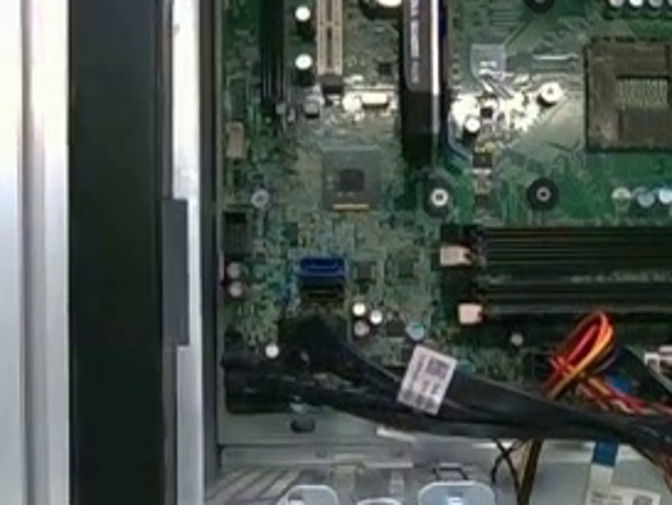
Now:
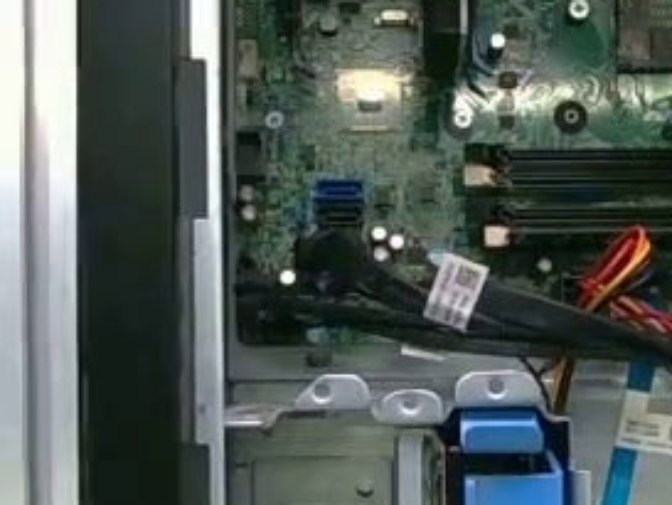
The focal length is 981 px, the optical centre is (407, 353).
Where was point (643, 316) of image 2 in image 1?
[608, 397]
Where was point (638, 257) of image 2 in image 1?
[602, 342]
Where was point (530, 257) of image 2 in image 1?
[503, 330]
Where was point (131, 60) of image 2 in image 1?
[118, 204]
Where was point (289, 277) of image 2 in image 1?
[273, 350]
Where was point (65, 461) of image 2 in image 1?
out of view
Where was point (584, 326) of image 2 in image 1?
[548, 412]
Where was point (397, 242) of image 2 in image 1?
[376, 317]
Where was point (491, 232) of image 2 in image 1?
[464, 310]
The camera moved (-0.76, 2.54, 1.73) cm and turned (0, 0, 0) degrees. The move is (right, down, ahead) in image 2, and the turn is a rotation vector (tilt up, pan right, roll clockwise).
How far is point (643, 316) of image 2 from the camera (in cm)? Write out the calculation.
Same point in image 1: (608, 397)
Lens distortion: small
With the camera's turn undone = (608, 397) rotated by (0, 0, 0) degrees = (608, 397)
Parallax in y = 397 - 316 = 81 px
Pixels from centre = 397 - 353 = 44 px
Depth = (focal length × move down - pixels from centre × move ahead) / parallax = (981 × 2.54 - 44 × 1.73) / 81 = (2491.74 - 76.12) / 81 = 2415.62 / 81 = 29.8 cm
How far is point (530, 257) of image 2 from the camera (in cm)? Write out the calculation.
Same point in image 1: (503, 330)
Lens distortion: small
With the camera's turn undone = (503, 330) rotated by (0, 0, 0) degrees = (503, 330)
Parallax in y = 330 - 257 = 73 px
Pixels from centre = 330 - 353 = -23 px
Depth = (focal length × move down - pixels from centre × move ahead) / parallax = (981 × 2.54 - (-23) × 1.73) / 73 = (2491.74 - (-39.79)) / 73 = 2531.53 / 73 = 34.7 cm
